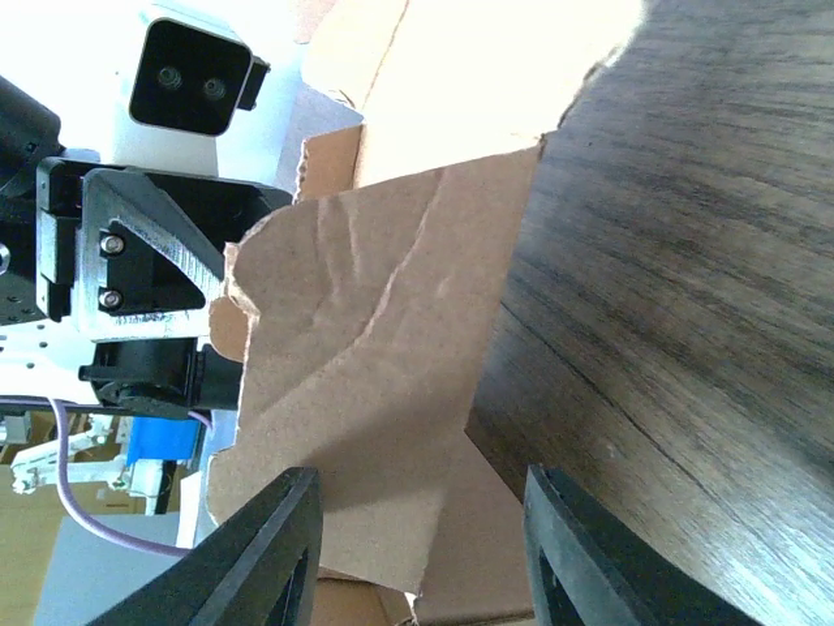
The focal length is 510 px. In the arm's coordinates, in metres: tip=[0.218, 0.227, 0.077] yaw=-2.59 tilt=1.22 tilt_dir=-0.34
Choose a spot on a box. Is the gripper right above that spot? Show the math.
Box: at (357, 307)
Going straight down, the gripper lands at: (664, 501)
Error right in the picture: about 0.006 m, ignoring height (the point only appears left of the landing spot because of the viewpoint)
Error up in the picture: about 0.033 m
Picture right, in the arm's axes = (cos(yaw), sin(yaw)) = (cos(-2.59), sin(-2.59)) = (-0.852, -0.524)
Picture up, in the arm's axes = (-sin(yaw), cos(yaw)) = (0.524, -0.852)
Move = error right * picture right + error up * picture up = 0.006 * (-0.852, -0.524) + 0.033 * (0.524, -0.852) = (0.012, -0.031) m
Target = tip + move = (0.218, 0.227) + (0.012, -0.031) = (0.230, 0.196) m
Length of the move = sqrt(0.012^2 + (-0.031)^2) = 0.033 m
Lined up (within 0.02 m)? 0.033 >= 0.02, so no
